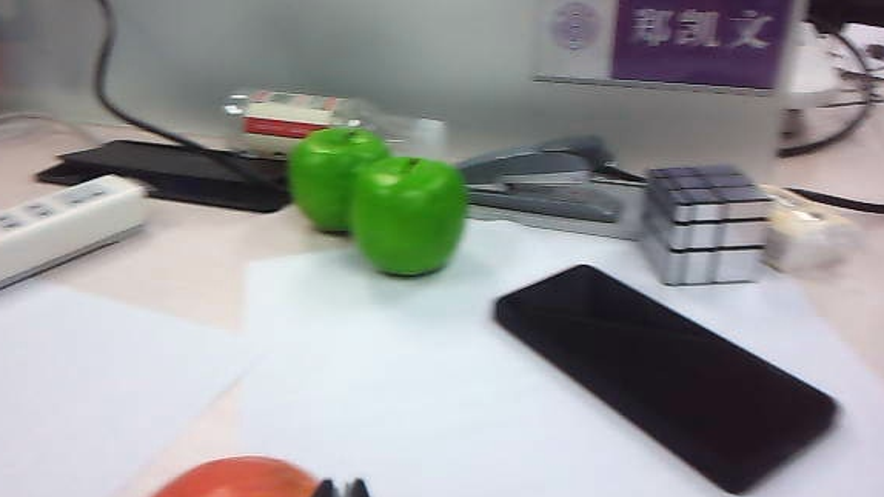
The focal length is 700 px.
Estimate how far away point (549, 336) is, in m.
0.383
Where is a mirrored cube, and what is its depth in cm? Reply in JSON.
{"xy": [704, 223], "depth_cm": 42.5}
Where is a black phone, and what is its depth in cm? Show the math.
Position in the image: (663, 371)
Edges: (513, 293), (796, 454)
Span in pixels = sqrt((796 - 513)^2 + (454 - 293)^2) = 326 px
Real span ≈ 16.7 cm
Depth = focal length * real span / span in pixels = 700 * 16.7 / 326 = 35.9 cm
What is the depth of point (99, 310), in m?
0.453
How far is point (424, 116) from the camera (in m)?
0.650
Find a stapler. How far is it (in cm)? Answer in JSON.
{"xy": [544, 182], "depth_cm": 53.4}
